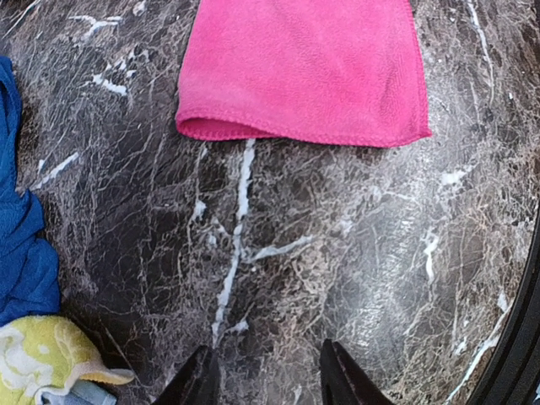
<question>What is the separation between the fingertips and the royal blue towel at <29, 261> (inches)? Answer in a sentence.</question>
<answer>Distance from the claw tips to the royal blue towel at <29, 261> is estimated at 7.1 inches.</answer>
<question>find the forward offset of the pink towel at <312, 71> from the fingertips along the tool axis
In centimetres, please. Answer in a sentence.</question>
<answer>The pink towel at <312, 71> lies ahead of the gripper tips, along the gripper axis, by 11.0 centimetres.</answer>
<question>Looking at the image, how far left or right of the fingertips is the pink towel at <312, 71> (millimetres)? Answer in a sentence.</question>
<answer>Taken left-right from the claw, the pink towel at <312, 71> is located 26 millimetres to the right.</answer>
